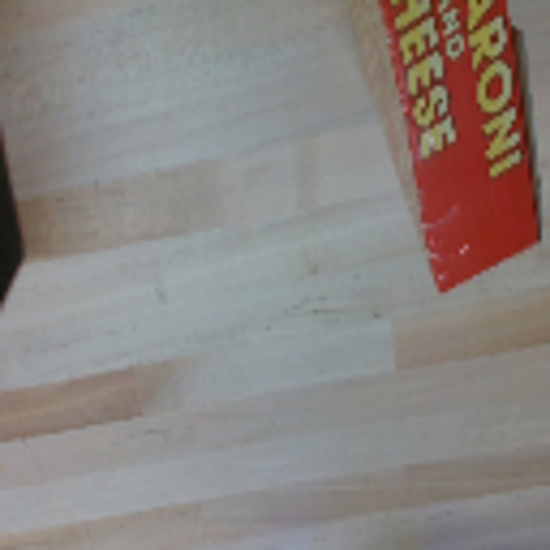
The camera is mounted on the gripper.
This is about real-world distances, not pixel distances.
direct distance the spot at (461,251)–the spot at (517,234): 18 mm
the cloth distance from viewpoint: Cloth not visible
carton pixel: (461,152)
